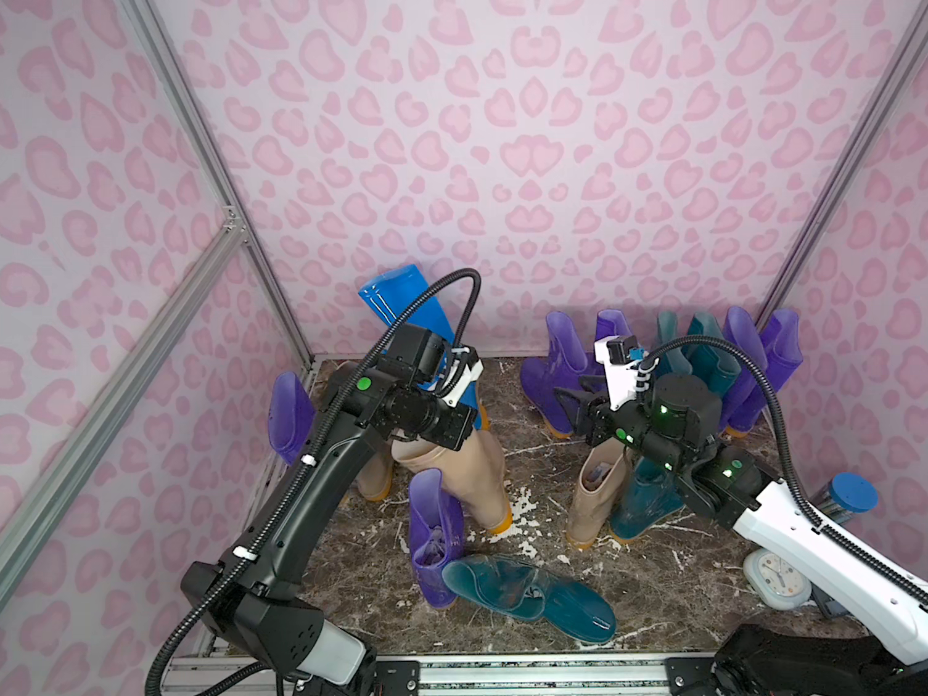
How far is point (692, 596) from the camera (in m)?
0.844
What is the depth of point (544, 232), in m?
1.013
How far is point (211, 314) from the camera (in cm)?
90.0
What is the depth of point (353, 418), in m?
0.470
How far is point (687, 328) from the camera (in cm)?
94.6
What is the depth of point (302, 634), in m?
0.449
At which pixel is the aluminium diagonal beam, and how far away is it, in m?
(230, 235), 0.907 m
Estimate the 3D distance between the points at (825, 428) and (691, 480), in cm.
67.7
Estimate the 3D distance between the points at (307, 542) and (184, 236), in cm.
68.5
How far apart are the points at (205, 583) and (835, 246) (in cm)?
118.4
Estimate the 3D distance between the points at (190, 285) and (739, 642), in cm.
106.6
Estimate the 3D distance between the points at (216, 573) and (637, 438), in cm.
47.0
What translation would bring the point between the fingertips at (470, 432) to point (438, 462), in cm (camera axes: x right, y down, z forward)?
-4.6, 4.2, -4.0
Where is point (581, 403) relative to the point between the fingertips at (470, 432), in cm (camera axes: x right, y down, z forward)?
15.5, -4.9, -13.1
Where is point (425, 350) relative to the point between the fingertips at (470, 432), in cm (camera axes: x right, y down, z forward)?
-4.2, -11.5, -17.2
